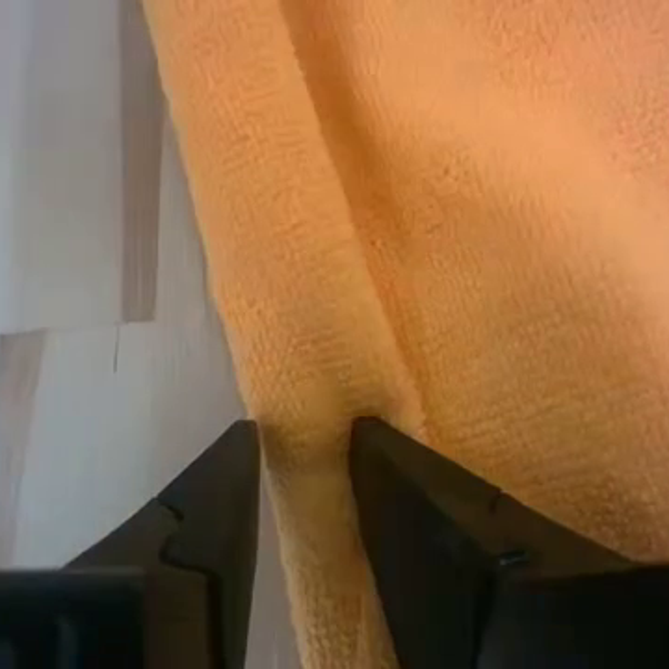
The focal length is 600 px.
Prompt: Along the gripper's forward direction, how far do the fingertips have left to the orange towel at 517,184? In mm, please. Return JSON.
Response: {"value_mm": 14}

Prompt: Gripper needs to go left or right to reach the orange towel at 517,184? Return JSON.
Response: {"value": "right"}

